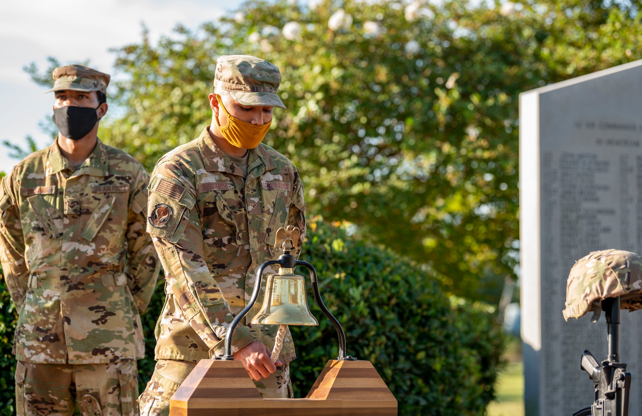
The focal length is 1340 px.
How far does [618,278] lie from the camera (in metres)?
5.16

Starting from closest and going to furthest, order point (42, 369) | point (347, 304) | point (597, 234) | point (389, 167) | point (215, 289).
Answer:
point (215, 289), point (42, 369), point (347, 304), point (597, 234), point (389, 167)

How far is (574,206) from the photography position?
12.4 metres

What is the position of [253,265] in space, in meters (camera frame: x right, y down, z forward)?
(-0.28, 0.23, 5.48)

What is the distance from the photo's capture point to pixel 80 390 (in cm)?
705

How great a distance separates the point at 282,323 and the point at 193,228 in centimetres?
93

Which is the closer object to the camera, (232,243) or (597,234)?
(232,243)

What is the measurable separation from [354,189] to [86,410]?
9852mm

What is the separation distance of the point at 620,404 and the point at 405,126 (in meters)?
12.5

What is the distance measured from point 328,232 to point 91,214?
3415mm

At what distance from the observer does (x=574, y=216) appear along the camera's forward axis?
12414 millimetres

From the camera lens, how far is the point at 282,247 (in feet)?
15.9

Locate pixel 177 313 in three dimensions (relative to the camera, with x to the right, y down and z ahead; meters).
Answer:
(-0.57, 0.42, 5.32)

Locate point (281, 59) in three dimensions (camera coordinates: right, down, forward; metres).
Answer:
(-0.51, -1.95, 17.56)

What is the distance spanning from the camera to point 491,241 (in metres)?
18.7

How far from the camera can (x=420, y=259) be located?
18.7 m

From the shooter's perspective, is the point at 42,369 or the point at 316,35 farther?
the point at 316,35

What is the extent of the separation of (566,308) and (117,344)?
265cm

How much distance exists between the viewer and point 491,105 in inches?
659

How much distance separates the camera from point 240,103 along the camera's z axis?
16.8 ft

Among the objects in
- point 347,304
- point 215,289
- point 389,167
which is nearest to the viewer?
point 215,289

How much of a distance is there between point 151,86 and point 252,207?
15242 millimetres

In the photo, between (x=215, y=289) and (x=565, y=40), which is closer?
(x=215, y=289)
